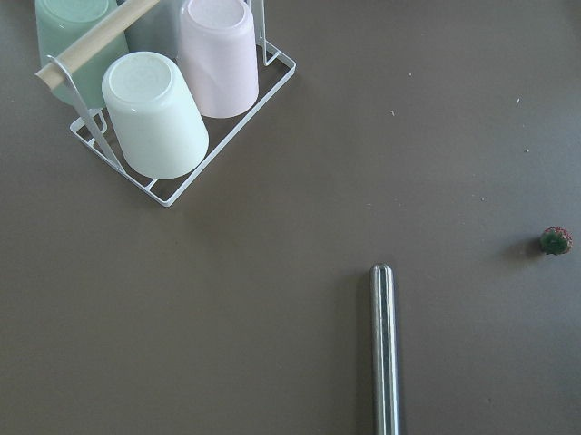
Estimate how far from the lens the spot at pixel (154, 192) is. A rough figure will do. Tell me briefly.
Approximately 445 mm.
I'm trying to figure out if the spot at pixel (20, 321) or the spot at pixel (549, 66) is closer to the camera. Which? Tell me briefly.
Pretty sure it's the spot at pixel (20, 321).
Guess how far the spot at pixel (382, 208) is from the lens. A rough figure will do. Tell me briefly.
It's about 476 mm away.
Camera-to-spot at pixel (400, 236) range? A rough figure will do. Tell me briefly.
470 mm, roughly.
How far from the camera would you say the spot at pixel (410, 65) is? A rough figure will do. Tell me briefly.
The depth is 537 mm.
Range to the spot at pixel (154, 372)? A rough figure will do. Tell me briefly.
Roughly 397 mm.
In three-dimensional space, how far apart are the spot at pixel (400, 236) and the spot at pixel (154, 192)? A rough figure will do. Tell me briefly.
I'd say 271 mm.
